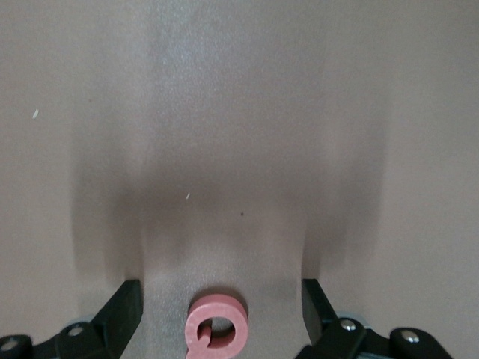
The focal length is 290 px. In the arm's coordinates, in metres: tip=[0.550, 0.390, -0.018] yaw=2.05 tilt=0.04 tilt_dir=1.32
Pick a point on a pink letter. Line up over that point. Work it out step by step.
Pink letter: at (203, 347)
Where the gripper would land: (222, 286)
Gap right in the image ≈ -0.009 m
Gap up in the image ≈ -0.021 m
Image right, in the arm's axes = (cos(yaw), sin(yaw)) = (cos(2.05), sin(2.05)) = (-0.461, 0.887)
Image up, in the arm's axes = (-sin(yaw), cos(yaw)) = (-0.887, -0.461)
Move = gap right · image right + gap up · image up = -0.009 · (-0.461, 0.887) + (-0.021) · (-0.887, -0.461) = (0.023, 0.002) m
New position = tip + move = (0.550, 0.390) + (0.023, 0.002) = (0.573, 0.392) m
Length of the move = √(0.023² + 0.002²) = 0.023 m
Lined up before moving (within 0.02 m)? 0.023 ≥ 0.02, so no
